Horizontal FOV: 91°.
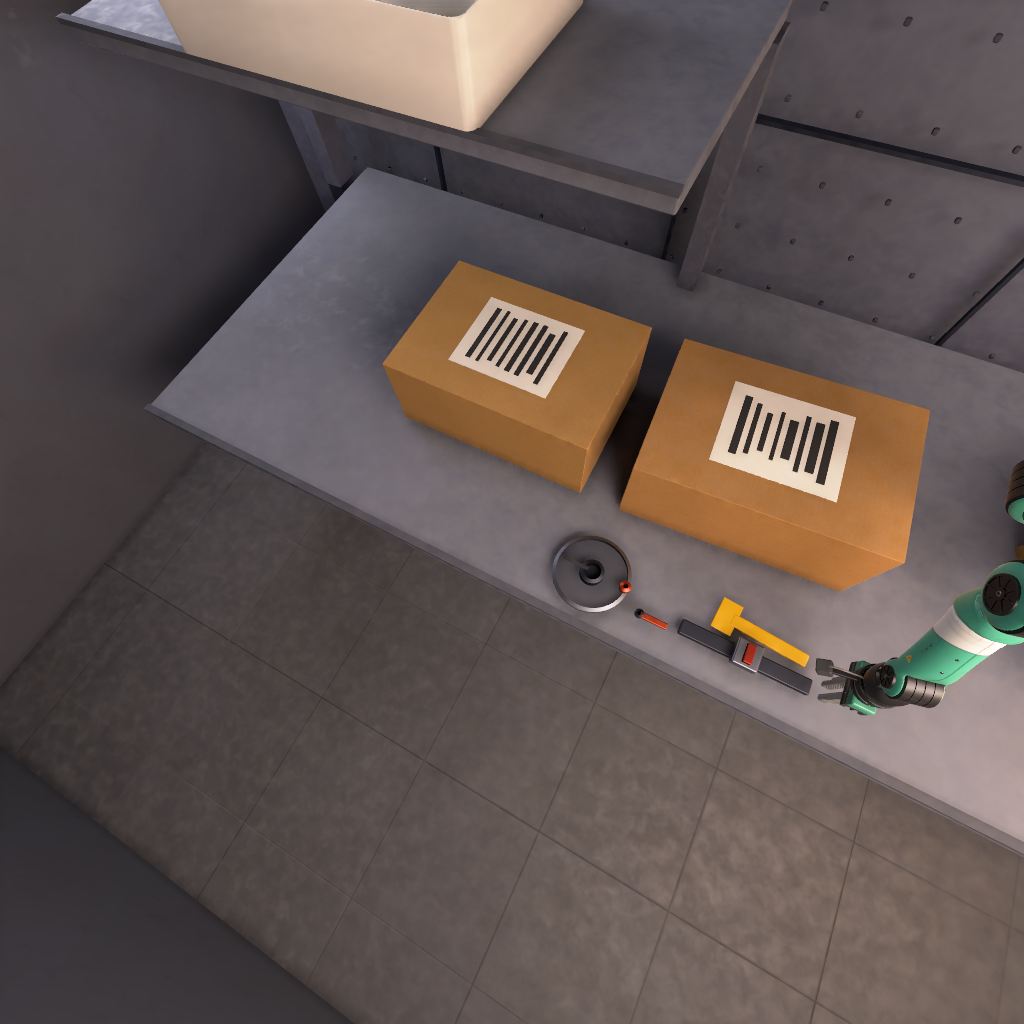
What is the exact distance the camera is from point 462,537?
4.022 feet

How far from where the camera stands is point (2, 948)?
1155 millimetres

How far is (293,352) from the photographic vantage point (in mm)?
1478

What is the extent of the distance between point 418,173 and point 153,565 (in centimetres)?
187.5

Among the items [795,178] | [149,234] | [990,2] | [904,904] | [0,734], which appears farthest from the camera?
[0,734]

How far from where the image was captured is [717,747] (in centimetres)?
173.3

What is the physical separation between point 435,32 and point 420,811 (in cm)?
197.5

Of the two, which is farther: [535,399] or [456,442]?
[456,442]

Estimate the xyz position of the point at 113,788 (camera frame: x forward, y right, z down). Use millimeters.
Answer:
(1787, -1415, 982)

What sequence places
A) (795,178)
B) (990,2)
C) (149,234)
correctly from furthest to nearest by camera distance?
(149,234) → (795,178) → (990,2)

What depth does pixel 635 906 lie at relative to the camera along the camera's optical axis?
157.5 cm

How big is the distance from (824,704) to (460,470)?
96.3cm

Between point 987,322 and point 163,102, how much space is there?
2541mm

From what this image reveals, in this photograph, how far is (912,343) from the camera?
4.501ft

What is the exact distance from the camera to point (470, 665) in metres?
1.882

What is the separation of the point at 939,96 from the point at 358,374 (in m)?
1.436

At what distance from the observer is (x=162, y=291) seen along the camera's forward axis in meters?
1.876

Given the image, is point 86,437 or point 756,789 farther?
point 86,437

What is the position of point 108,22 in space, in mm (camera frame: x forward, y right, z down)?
(1030, -826, -1002)

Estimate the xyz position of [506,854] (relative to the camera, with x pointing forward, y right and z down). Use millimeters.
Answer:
(1646, -18, 1121)

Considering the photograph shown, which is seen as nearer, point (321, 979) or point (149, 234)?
point (321, 979)

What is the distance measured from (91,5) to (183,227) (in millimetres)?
850

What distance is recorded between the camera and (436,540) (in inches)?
48.29
